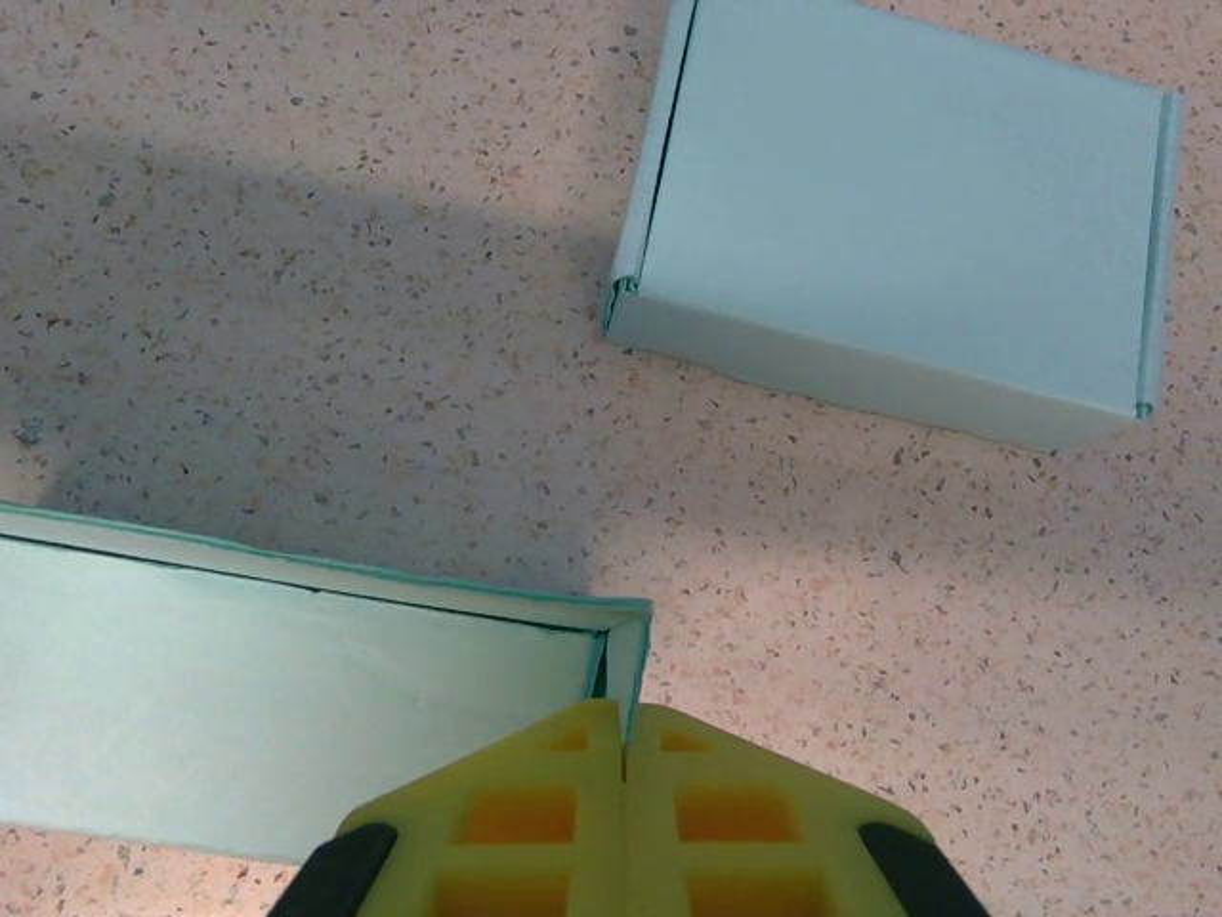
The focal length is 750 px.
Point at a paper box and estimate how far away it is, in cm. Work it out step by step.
Pixel: (892, 214)
Endpoints: (640, 158), (1165, 275)
Span in the image = √((1165 − 640)² + (275 − 158)²) = 538 px
Actual span ≈ 15.1 cm
Distance = focal length × actual span / span in the image = 750 × 15.1 / 538 = 21.1 cm
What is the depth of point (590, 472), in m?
0.223
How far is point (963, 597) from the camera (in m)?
0.231
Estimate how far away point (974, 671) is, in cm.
22.8
